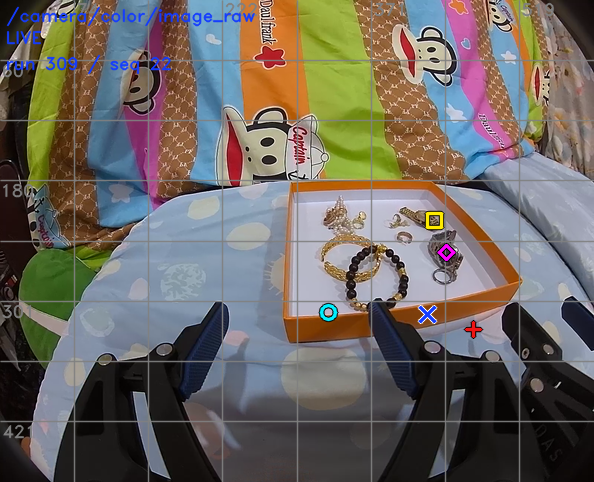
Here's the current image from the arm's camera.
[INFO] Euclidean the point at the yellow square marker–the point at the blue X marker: 5.9 inches
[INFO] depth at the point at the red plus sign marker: 5.2 inches
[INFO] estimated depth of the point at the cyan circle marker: 6.6 inches
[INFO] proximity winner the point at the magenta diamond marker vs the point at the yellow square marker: The point at the magenta diamond marker
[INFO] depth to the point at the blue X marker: 5.2 inches
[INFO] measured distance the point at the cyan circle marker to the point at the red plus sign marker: 4.8 inches
